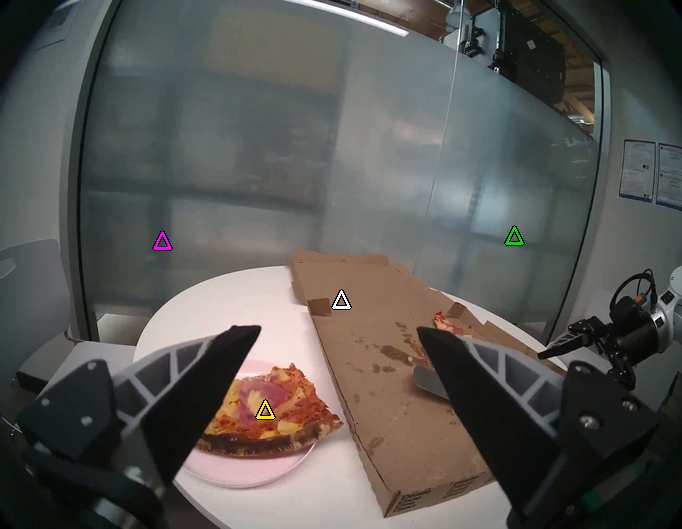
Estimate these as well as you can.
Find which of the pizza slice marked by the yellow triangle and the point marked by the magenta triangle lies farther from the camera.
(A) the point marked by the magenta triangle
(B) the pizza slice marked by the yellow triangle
A
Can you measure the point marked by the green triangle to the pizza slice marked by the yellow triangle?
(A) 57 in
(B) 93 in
A
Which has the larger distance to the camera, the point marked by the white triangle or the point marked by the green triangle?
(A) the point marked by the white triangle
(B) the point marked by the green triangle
B
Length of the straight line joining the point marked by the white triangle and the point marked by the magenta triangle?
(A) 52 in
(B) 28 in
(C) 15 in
B
